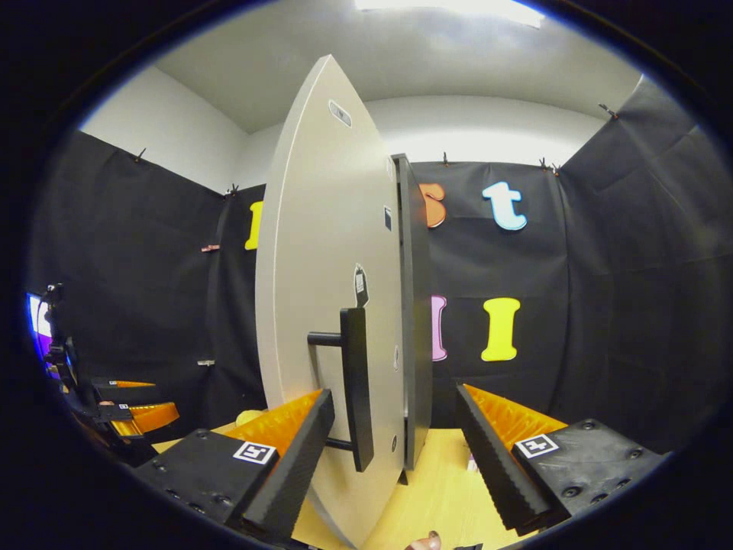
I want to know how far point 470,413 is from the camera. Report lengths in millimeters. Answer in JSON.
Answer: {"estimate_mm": 101}
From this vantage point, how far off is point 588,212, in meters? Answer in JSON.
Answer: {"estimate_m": 0.715}
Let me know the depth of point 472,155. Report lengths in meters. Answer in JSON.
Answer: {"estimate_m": 1.129}
